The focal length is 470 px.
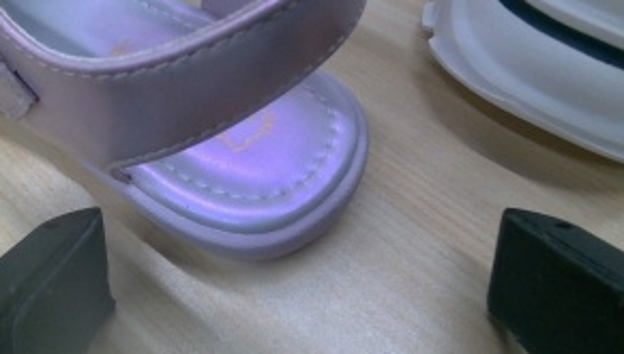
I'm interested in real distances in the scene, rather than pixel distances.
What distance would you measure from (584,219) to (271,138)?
0.252 feet

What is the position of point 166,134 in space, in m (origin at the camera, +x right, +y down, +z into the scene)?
(-0.022, -0.006, 0.067)

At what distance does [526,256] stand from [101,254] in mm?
74

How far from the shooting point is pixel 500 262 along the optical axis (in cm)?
8.8

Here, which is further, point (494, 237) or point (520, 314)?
point (494, 237)

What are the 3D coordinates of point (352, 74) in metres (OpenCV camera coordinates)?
(0.011, -0.029, 0.136)

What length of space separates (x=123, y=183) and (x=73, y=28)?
0.054 m

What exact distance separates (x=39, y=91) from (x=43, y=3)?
78 millimetres

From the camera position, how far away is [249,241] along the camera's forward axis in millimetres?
96

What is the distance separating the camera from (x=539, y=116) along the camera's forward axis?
114 mm

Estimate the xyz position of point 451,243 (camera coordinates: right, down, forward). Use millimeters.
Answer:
(32, 15, 111)

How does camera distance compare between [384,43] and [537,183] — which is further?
[384,43]

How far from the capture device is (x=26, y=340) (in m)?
0.055

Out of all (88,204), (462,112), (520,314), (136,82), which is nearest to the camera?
(136,82)

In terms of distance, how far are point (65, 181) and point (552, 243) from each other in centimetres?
10.4

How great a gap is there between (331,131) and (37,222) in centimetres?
7.2

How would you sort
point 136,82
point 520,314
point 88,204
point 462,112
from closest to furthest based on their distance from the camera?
point 136,82, point 520,314, point 88,204, point 462,112

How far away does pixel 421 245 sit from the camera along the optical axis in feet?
0.361

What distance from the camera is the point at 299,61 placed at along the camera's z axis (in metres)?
0.069

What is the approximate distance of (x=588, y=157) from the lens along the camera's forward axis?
0.128m

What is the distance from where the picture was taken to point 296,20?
0.210 ft

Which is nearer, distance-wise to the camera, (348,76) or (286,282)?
(286,282)

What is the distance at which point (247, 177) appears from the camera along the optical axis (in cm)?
10.5
